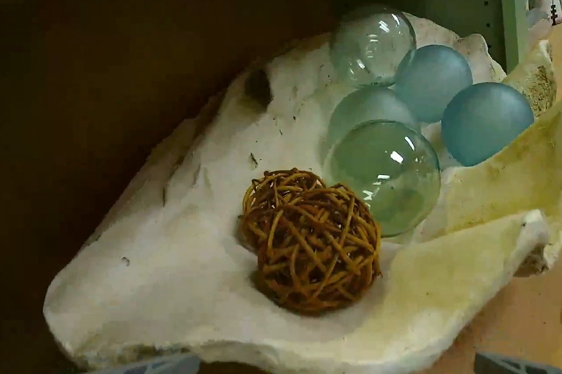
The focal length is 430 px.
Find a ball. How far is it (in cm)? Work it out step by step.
Location: (489, 113)
Endpoints: (445, 146), (519, 92)
Span in pixels = √((519 − 445)² + (146 − 92)²) = 92 px
True span ≈ 8.4 cm
Distance from the camera = focal length × true span ÷ span in pixels = 430 × 8.4 ÷ 92 = 39.3 cm
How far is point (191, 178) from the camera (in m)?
0.343
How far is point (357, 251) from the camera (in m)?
0.262
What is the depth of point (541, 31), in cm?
83.3
